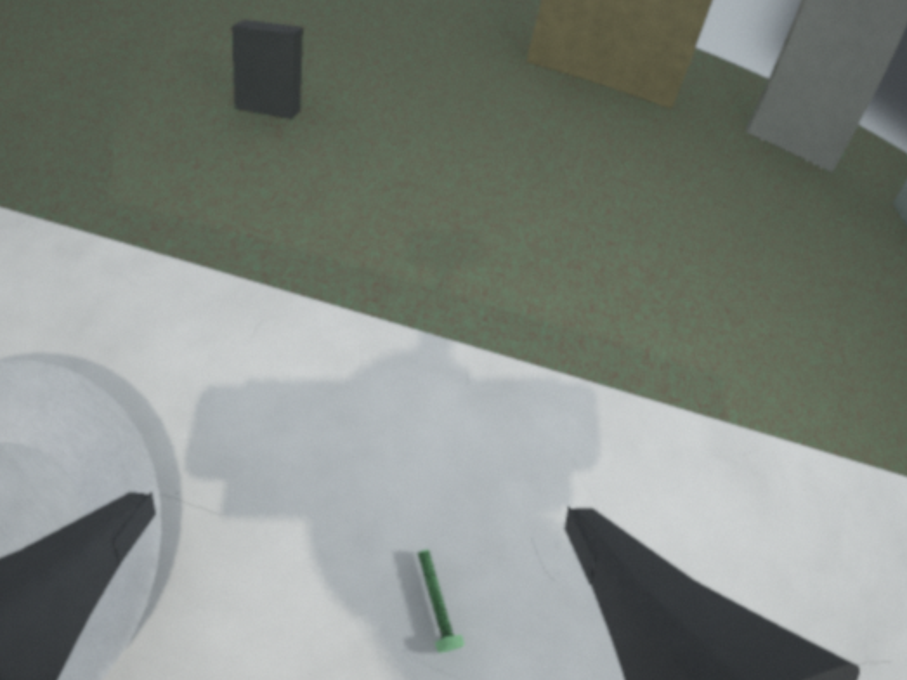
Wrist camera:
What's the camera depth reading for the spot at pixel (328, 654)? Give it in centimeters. 19.8
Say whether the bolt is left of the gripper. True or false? false
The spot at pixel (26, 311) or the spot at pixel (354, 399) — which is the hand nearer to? spot at pixel (354, 399)
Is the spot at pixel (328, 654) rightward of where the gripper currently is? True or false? false
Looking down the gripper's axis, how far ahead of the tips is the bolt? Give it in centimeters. 6.2
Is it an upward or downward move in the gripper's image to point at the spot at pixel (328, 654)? down
